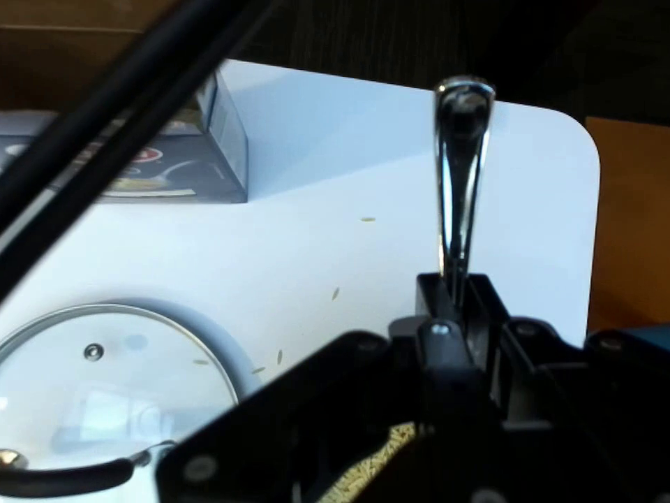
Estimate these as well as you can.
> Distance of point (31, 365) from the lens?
31.0 cm
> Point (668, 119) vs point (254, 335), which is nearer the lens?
Point (254, 335)
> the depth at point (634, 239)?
98.8 cm
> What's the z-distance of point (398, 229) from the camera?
33.3 cm
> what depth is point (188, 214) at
32.8 cm
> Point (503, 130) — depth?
34.5 cm
